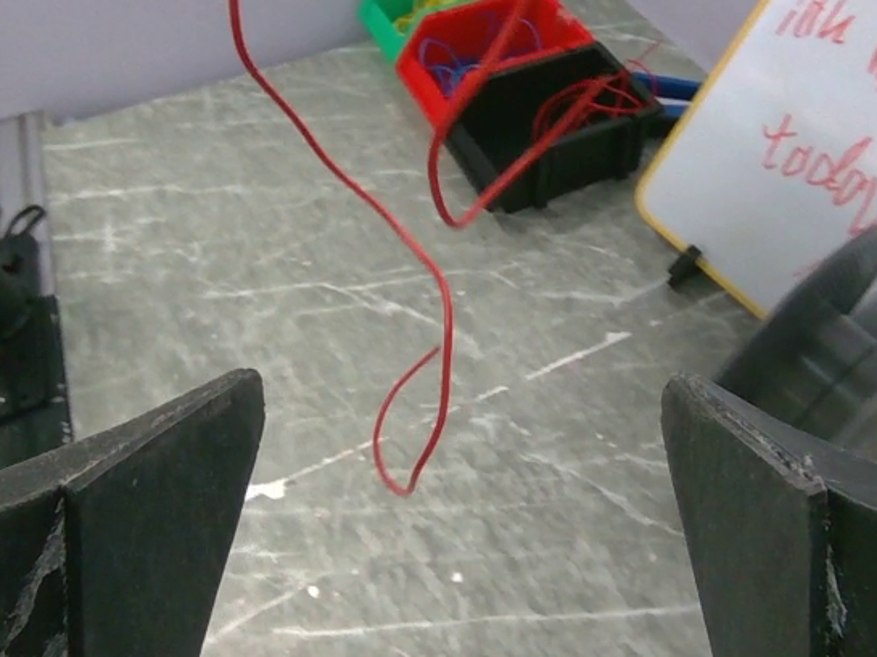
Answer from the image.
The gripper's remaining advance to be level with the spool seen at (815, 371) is 14.8 cm.
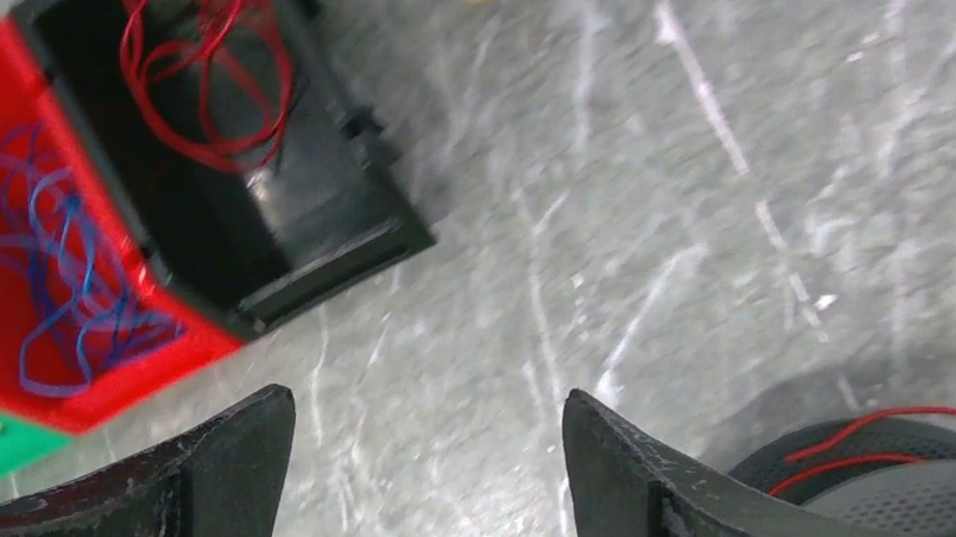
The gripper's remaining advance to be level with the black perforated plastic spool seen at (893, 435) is 7.6 cm.
